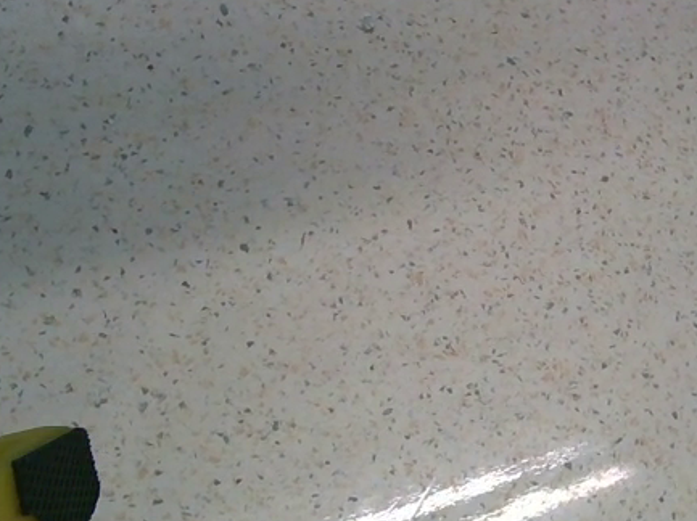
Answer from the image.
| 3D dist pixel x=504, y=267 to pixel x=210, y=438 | 14.7cm. |
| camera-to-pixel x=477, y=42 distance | 29.3cm. |
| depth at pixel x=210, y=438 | 25.7cm. |
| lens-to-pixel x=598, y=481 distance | 28.7cm. |
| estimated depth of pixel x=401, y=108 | 28.3cm. |
